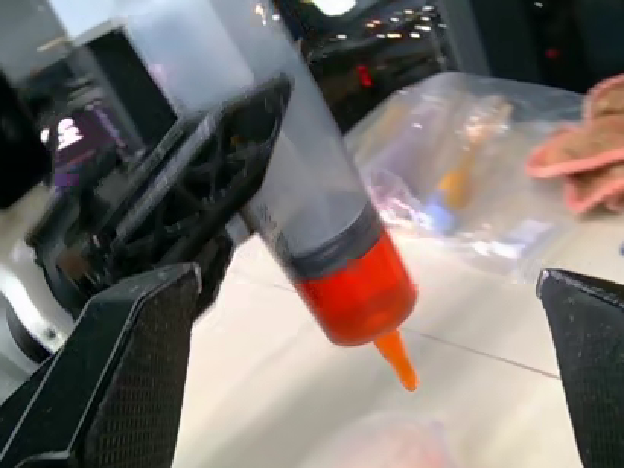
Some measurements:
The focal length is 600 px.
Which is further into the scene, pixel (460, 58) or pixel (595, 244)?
pixel (460, 58)

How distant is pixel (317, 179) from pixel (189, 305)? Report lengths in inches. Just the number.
3.3

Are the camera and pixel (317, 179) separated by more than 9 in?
No.

